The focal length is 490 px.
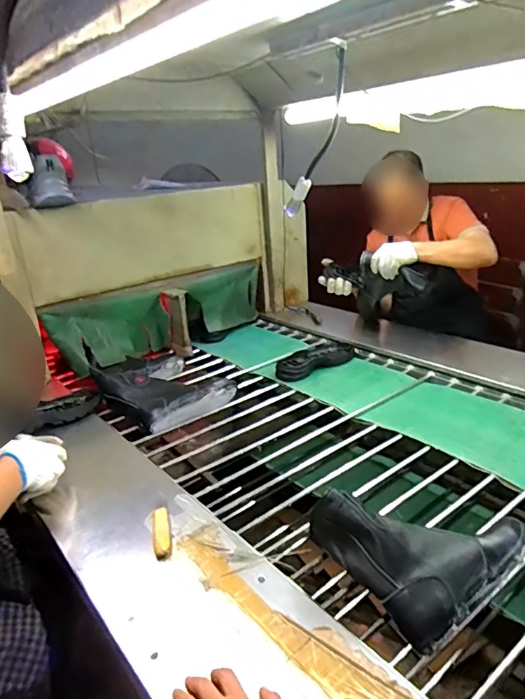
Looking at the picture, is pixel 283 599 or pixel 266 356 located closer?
pixel 283 599

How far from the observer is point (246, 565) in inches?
29.88

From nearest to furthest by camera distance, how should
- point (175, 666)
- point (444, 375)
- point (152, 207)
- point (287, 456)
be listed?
1. point (175, 666)
2. point (287, 456)
3. point (444, 375)
4. point (152, 207)

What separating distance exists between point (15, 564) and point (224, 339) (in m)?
0.997

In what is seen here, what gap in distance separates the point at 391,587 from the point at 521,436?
0.585 m

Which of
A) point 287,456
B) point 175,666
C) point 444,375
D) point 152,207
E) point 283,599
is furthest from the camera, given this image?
point 152,207

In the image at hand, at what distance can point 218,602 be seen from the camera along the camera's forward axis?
0.697 m

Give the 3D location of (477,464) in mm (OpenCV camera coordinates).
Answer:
(436, 234, 1008)

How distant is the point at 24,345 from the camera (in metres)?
1.476

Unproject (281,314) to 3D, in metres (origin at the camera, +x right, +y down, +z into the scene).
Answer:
(0.072, -0.138, 1.933)

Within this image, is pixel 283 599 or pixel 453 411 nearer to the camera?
pixel 283 599

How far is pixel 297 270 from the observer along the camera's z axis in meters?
2.017

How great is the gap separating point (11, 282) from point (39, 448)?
57.7 centimetres

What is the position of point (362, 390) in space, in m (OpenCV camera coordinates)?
(0.272, 0.111, 1.342)

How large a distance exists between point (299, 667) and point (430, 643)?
17.6 centimetres

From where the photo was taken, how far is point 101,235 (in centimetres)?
149.1

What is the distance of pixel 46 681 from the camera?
0.850 metres

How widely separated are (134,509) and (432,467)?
610mm

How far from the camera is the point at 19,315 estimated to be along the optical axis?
53.67 inches

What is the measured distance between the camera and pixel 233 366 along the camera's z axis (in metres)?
1.585

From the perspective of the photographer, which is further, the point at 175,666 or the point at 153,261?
the point at 153,261

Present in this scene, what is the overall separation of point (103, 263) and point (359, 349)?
863 millimetres

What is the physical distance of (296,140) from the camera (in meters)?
1.747
